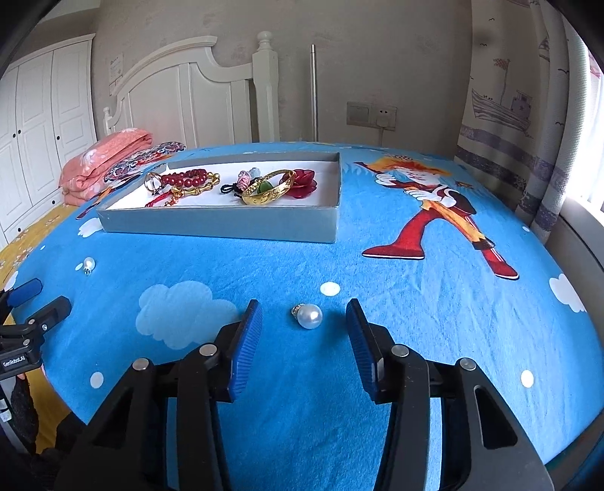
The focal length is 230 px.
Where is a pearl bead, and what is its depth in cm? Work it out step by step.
Position in the image: (309, 316)
Edges: (299, 306), (318, 325)
Size in pixels = sqrt((318 - 299)^2 + (325 - 306)^2) = 27 px
Physical size: about 1.5 cm
Distance from the camera = focal length * physical size / size in pixels = 230 * 1.5 / 27 = 12.8 cm
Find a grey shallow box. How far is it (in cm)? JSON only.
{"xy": [212, 213], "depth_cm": 18.3}
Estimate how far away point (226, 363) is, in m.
0.07
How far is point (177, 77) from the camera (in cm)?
78.0
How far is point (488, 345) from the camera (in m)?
0.10
